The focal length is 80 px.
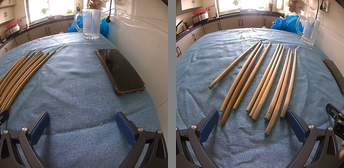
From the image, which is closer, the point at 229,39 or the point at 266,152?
the point at 266,152

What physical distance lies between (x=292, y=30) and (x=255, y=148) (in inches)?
28.10

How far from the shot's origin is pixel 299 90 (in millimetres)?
141

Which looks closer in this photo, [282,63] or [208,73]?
[208,73]

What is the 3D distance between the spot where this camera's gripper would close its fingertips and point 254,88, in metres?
0.032

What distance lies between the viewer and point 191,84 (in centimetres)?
12.7

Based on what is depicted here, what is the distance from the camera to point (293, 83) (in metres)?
0.150

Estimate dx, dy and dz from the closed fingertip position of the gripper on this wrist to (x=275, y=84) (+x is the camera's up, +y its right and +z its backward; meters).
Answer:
(0.038, 0.041, -0.017)

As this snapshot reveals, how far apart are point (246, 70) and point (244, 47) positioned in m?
0.103

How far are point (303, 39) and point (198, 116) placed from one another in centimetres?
50.7

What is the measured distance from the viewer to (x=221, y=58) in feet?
0.610

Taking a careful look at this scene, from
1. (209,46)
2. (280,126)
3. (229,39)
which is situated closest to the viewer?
(280,126)

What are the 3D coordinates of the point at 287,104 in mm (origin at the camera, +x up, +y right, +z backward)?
(-32, 45, -119)

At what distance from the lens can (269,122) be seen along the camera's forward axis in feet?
0.335

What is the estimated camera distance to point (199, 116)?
9.4 cm

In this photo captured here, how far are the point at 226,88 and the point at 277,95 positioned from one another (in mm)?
89

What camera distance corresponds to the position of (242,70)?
0.154 m

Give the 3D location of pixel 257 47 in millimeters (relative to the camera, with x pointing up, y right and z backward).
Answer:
(109, -5, -219)

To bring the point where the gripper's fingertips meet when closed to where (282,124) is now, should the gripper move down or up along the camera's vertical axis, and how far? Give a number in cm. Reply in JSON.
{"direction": "down", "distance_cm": 1.9}

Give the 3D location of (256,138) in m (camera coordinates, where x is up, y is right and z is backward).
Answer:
(-0.073, -0.003, -0.088)

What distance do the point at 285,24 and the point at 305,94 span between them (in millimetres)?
651

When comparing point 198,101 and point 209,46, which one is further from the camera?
point 209,46

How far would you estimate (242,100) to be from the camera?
12.2cm

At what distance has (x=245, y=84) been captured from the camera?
135mm

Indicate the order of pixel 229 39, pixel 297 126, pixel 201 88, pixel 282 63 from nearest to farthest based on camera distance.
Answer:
pixel 297 126 < pixel 201 88 < pixel 282 63 < pixel 229 39

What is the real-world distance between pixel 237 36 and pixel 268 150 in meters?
0.370

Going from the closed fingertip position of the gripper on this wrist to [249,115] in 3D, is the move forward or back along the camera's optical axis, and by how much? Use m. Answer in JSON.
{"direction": "back", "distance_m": 0.024}
